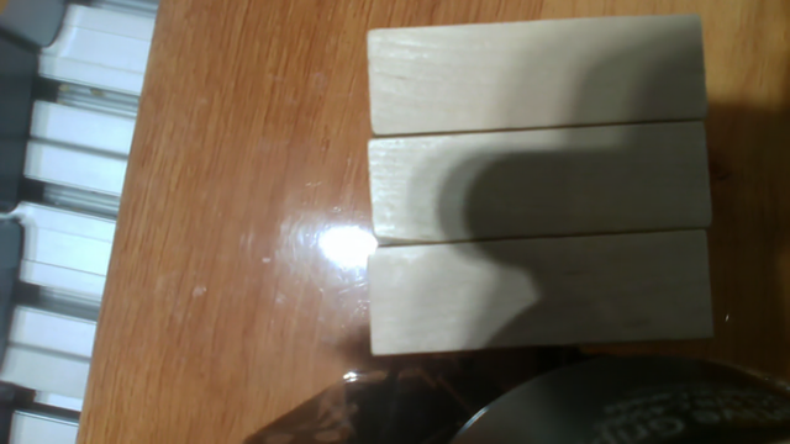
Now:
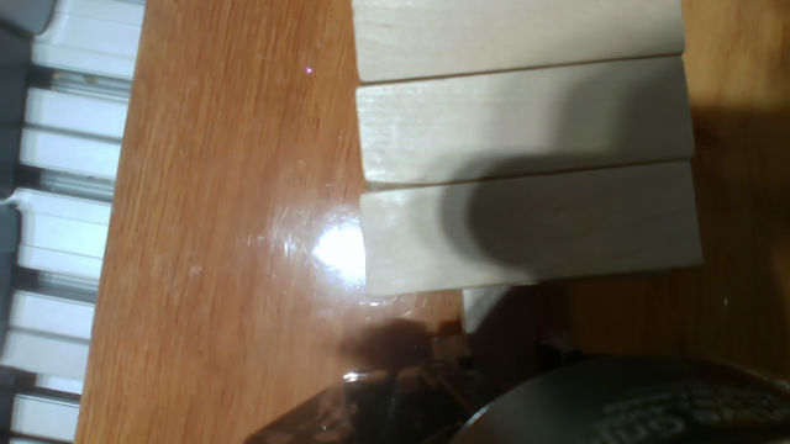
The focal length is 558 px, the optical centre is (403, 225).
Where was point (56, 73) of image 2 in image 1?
[62, 85]
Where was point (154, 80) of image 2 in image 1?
[163, 97]
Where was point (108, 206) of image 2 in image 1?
[111, 223]
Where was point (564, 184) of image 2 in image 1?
[579, 247]
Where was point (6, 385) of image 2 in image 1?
[5, 401]
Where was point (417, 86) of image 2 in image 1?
[430, 141]
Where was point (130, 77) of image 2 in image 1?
[137, 92]
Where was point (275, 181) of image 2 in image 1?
[282, 204]
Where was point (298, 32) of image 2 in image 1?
[309, 53]
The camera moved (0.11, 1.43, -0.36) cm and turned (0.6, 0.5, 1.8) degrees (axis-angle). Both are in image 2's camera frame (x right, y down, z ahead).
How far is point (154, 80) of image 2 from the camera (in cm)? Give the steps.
In image 1: (163, 97)
Lens distortion: small
Without the rotation = (163, 97) rotated by (-0.6, -0.5, -1.8) degrees = (154, 110)
Disparity in y = 110 - 80 = 30 px
Pixels from centre = 110 - 225 = -115 px
Depth = (focal length × move down - pixels from centre × move ahead) / disparity = (558 × 1.43 - (-115) × (-0.36)) / 30 = (797.94 - 41.4) / 30 = 756.54 / 30 = 25.2 cm
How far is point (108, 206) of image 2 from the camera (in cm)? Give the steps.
In image 1: (111, 223)
Lens distortion: small
Without the rotation = (111, 223) rotated by (-0.6, -0.5, -1.8) degrees = (105, 238)
Disparity in y = 238 - 206 = 32 px
Pixels from centre = 238 - 225 = 13 px
Depth = (focal length × move down - pixels from centre × move ahead) / disparity = (558 × 1.43 - 13 × (-0.36)) / 32 = (797.94 - (-4.68)) / 32 = 802.62 / 32 = 25.1 cm
